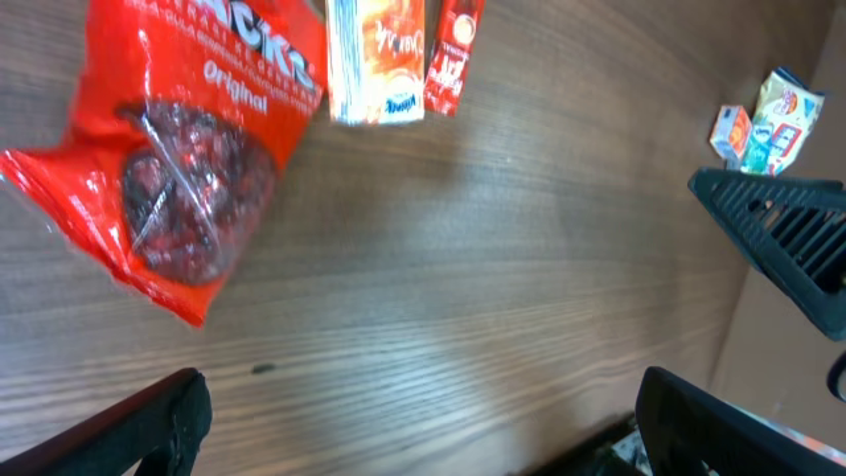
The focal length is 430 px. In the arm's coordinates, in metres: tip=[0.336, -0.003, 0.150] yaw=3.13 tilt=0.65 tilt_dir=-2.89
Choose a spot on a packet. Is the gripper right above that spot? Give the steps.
Packet: pixel (204, 78)
Going straight down, the gripper lands at: (249, 241)
Offset right in the image: about -0.014 m
Offset up in the image: about 0.070 m
Image right, in the arm's axes = (cos(yaw), sin(yaw)) = (cos(3.13), sin(3.13)) = (-1.000, 0.012)
Image up, in the arm's axes = (-sin(yaw), cos(yaw)) = (-0.012, -1.000)
Move = offset right * image right + offset up * image up = -0.014 * (-1.000, 0.012) + 0.070 * (-0.012, -1.000) = (0.013, -0.070) m
Target = tip + move = (0.336, -0.003) + (0.013, -0.070) = (0.349, -0.073) m
Length of the move = sqrt(0.013^2 + (-0.070)^2) = 0.071 m
Lined up (within 0.02 m)? 0.071 >= 0.02, so no
